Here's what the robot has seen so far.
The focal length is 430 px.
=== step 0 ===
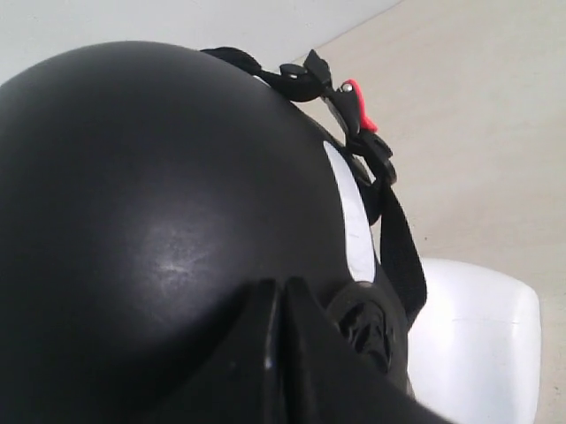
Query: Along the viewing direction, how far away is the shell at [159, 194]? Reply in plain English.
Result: 10.8 cm.
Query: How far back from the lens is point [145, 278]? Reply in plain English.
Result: The camera is 9.9 cm from point [145, 278].
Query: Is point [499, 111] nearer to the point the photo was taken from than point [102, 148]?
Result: nope
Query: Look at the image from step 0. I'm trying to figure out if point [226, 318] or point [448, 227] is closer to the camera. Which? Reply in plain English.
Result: Should be point [226, 318].
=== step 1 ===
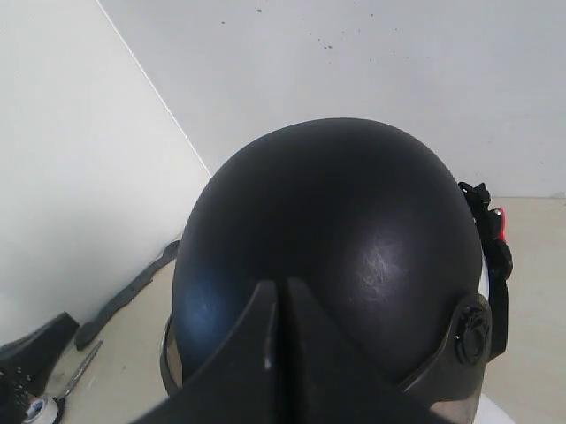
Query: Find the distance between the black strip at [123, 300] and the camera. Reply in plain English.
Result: Approximately 102.1 cm.
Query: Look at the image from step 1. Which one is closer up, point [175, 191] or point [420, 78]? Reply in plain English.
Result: Point [420, 78] sits closer.
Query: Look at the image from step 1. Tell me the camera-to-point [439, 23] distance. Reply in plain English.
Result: Its depth is about 58.8 cm.
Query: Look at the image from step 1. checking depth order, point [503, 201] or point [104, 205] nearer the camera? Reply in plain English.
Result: Point [503, 201] is the nearer one.
